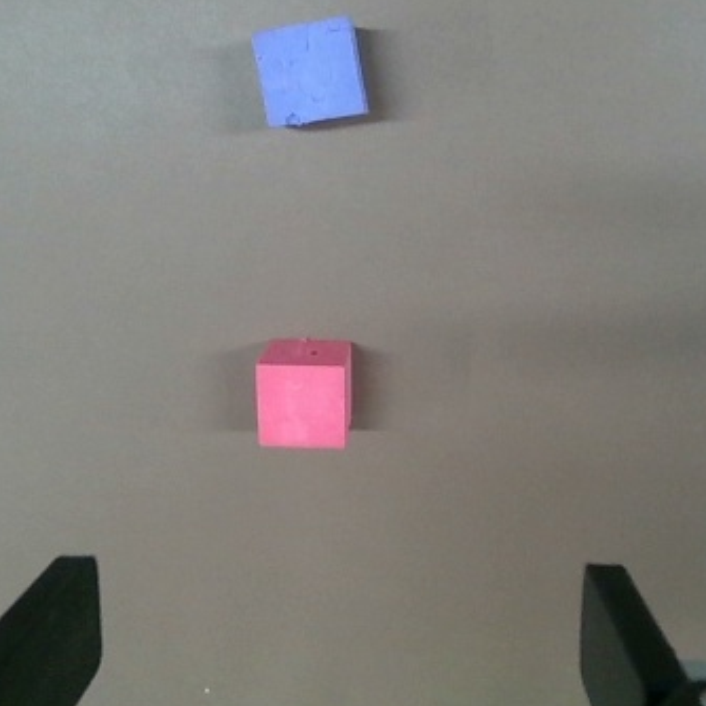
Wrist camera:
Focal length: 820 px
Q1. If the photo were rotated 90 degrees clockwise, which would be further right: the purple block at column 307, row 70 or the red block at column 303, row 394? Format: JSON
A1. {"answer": "the purple block"}

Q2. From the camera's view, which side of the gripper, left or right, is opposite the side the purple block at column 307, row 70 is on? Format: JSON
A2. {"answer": "right"}

